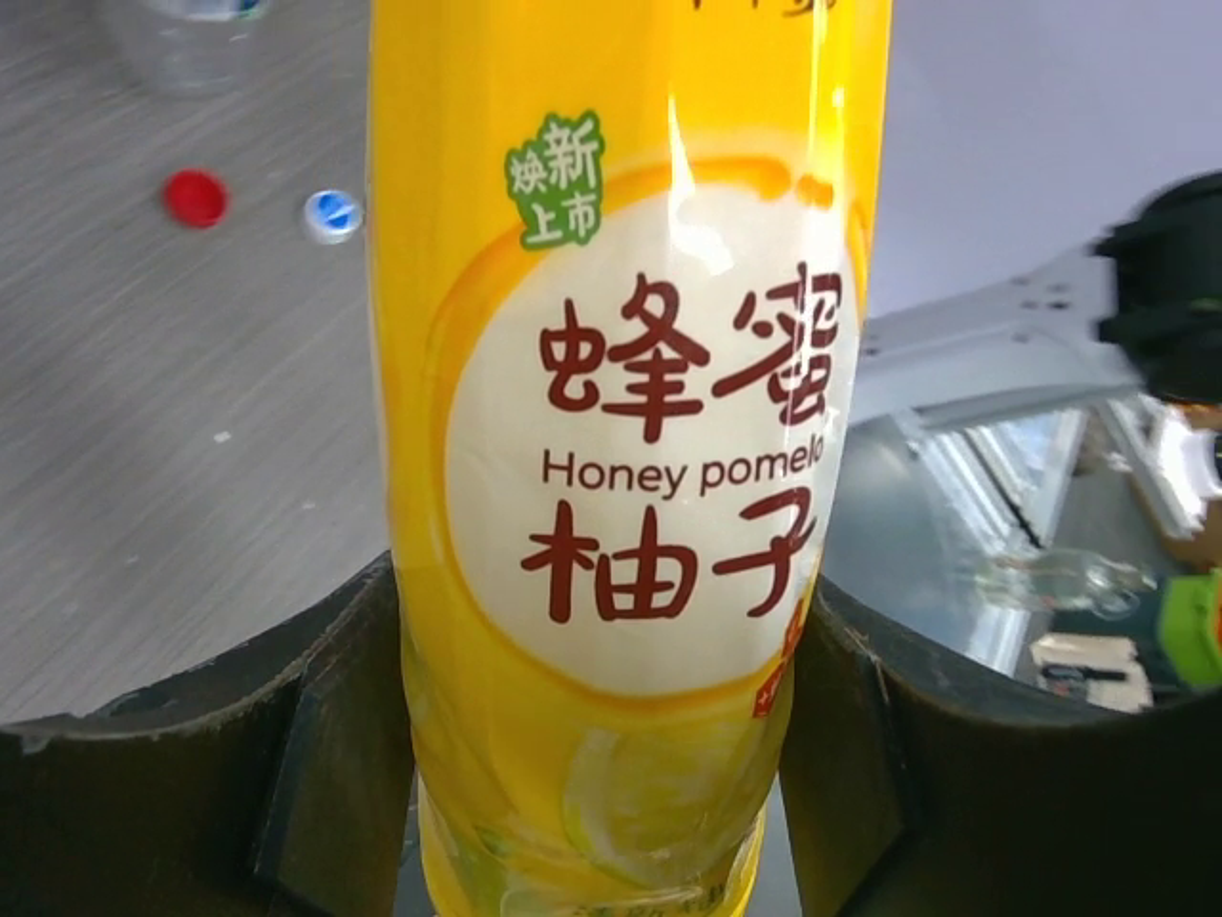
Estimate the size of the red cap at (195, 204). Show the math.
True span ≈ 3.3 cm
Opposite edges: (195, 170), (195, 226)
Apparent span = 226 - 170 = 56 px
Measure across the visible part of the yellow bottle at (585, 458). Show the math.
True span ≈ 5.5 cm
Opposite edges: (386, 458), (839, 458)
Apparent span = 839 - 386 = 453 px
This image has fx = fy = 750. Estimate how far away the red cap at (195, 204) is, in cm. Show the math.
Depth = focal length * true span / apparent span = 750 * 3.3 / 56 = 44.2 cm
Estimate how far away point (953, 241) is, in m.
0.734
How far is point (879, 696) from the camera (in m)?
0.078
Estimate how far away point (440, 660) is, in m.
0.096
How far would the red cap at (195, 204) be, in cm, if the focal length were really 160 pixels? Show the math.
Depth = focal length * true span / apparent span = 160 * 3.3 / 56 = 9.4 cm
